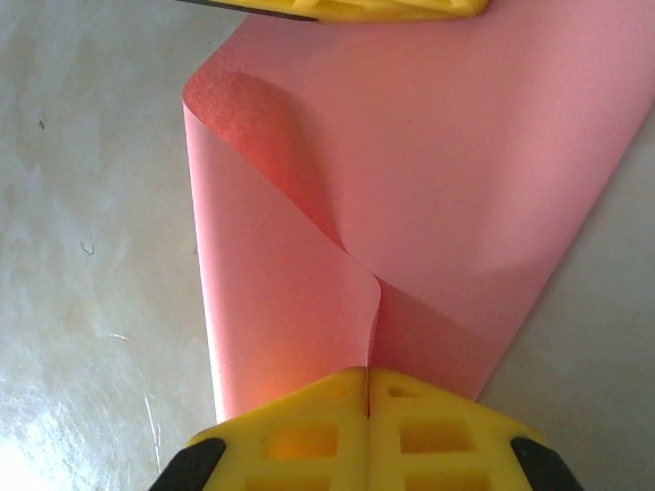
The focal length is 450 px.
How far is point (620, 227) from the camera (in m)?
0.079
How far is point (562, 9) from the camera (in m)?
0.086
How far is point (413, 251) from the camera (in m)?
0.093
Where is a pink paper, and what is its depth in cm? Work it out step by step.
Location: (448, 152)
Edge pixels: (455, 21), (486, 377)
Apparent size = √((486 − 455)² + (377 − 21)²) = 357 px
Physical size ≈ 7.2 cm
Distance = focal length × physical size ÷ apparent size = 450 × 7.2 ÷ 357 = 9.1 cm
